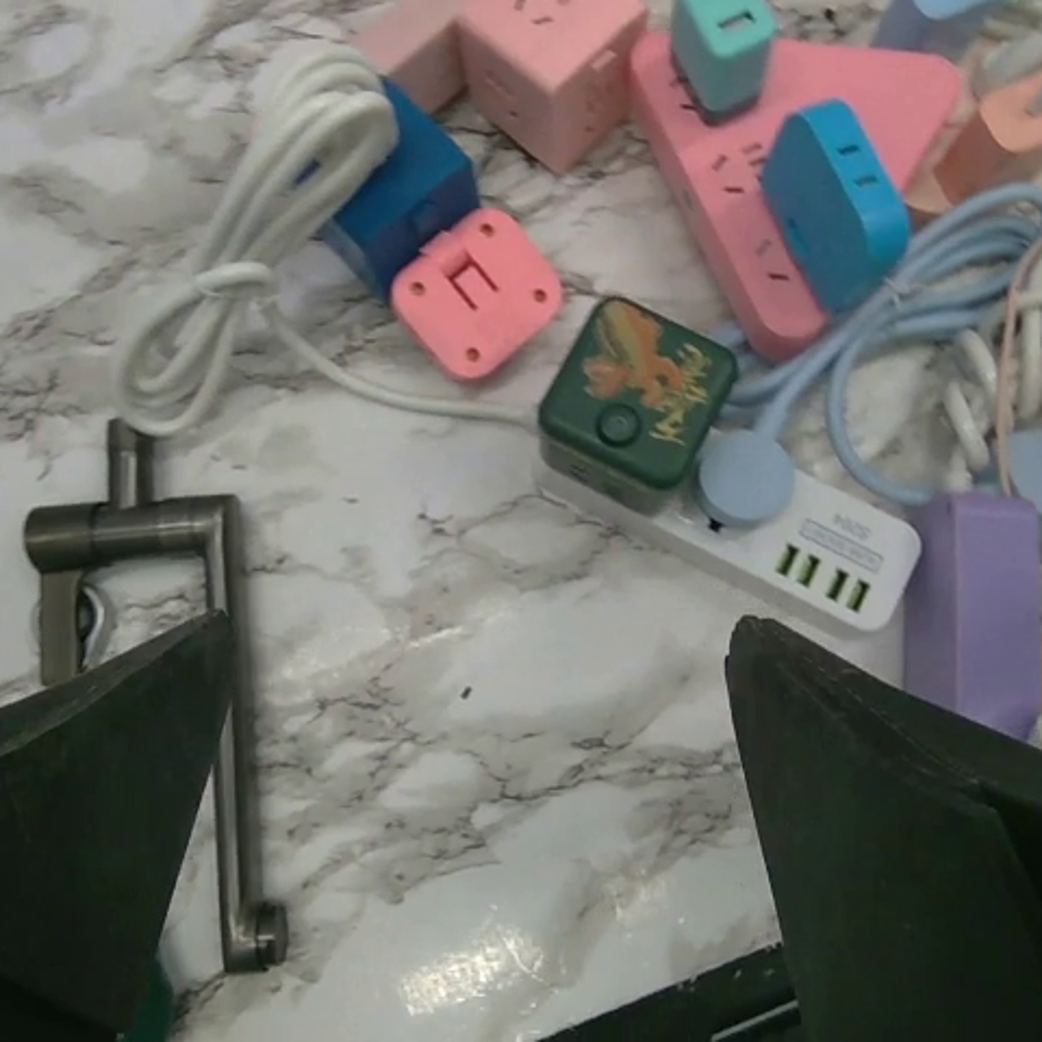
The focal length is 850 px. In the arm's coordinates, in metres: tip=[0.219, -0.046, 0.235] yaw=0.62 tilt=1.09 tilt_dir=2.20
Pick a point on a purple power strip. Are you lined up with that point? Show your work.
Purple power strip: at (975, 598)
Going straight down, the gripper lands at: (520, 687)
Offset right in the image ≈ 0.169 m
Offset up in the image ≈ 0.029 m
Image right, in the arm's axes = (cos(yaw), sin(yaw)) = (cos(0.62), sin(0.62)) = (0.814, 0.581)
Image up, in the arm's axes = (-sin(yaw), cos(yaw)) = (-0.581, 0.814)
Move = offset right · image right + offset up · image up = 0.169 · (0.814, 0.581) + 0.029 · (-0.581, 0.814) = (0.121, 0.122) m
Target = tip + move = (0.219, -0.046) + (0.121, 0.122) = (0.340, 0.076) m
Length of the move = √(0.121² + 0.122²) = 0.172 m
Lined up (within 0.02 m)? 0.172 ≥ 0.02, so no
